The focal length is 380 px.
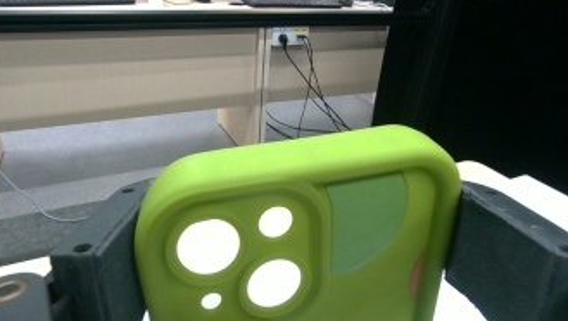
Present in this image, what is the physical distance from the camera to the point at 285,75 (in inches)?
67.78

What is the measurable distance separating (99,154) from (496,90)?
1793 mm

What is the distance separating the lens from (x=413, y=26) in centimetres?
133.7

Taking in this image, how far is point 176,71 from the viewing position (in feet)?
5.02

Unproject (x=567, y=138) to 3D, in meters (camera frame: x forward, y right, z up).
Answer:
(1.093, 0.809, 0.061)

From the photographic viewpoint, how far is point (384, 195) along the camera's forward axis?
8.3 cm

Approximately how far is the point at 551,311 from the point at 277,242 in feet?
0.17

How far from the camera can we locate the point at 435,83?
1.43m

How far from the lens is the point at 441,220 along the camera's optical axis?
0.292ft

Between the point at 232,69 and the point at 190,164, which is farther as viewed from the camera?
the point at 232,69

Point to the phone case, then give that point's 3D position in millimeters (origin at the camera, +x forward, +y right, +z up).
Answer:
(299, 259), at (83, 3, -22)

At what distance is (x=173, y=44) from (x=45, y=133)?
112.2 centimetres

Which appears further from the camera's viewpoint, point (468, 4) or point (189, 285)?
point (468, 4)

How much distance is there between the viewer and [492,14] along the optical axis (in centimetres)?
121.2

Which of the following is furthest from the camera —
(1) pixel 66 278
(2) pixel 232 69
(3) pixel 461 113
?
(2) pixel 232 69

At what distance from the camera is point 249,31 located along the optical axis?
61.37 inches

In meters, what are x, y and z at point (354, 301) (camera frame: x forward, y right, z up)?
(0.090, 0.017, -0.034)

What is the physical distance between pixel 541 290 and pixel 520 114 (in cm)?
134.2
